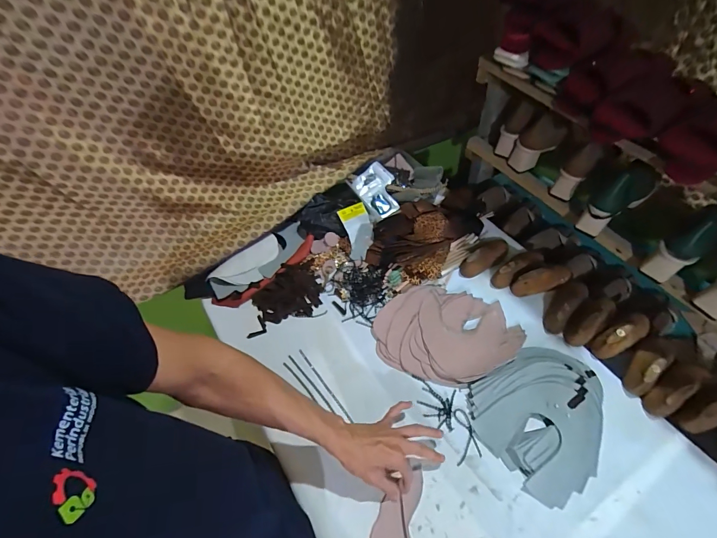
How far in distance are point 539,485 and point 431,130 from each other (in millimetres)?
947

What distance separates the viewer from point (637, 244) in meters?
0.91

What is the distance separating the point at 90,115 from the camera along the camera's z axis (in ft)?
1.97

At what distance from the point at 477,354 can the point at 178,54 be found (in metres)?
0.76

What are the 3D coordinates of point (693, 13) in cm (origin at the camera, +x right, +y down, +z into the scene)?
(65.7, -50.1, 65.3)

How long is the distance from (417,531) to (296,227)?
662mm

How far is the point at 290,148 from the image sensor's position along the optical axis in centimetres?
82.0

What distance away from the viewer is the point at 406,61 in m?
0.82

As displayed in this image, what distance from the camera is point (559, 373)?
57.1 cm

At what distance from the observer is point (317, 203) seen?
0.85 m

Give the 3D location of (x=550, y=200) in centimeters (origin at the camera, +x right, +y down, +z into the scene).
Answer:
(43.7, -15.7, 76.9)

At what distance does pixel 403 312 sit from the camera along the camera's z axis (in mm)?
727

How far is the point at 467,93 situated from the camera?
996mm

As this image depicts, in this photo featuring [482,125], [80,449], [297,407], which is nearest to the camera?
[80,449]

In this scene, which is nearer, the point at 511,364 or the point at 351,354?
the point at 511,364

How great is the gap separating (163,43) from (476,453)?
862 millimetres

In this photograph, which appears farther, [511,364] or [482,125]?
[482,125]

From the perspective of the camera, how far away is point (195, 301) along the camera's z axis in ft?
2.61

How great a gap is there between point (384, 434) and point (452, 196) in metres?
0.65

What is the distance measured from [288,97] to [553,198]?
2.061 ft

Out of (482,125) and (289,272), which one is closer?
(289,272)

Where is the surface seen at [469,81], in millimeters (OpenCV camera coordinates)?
(317, -534, 962)

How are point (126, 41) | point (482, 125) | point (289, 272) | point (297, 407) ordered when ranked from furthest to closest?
point (482, 125)
point (289, 272)
point (126, 41)
point (297, 407)
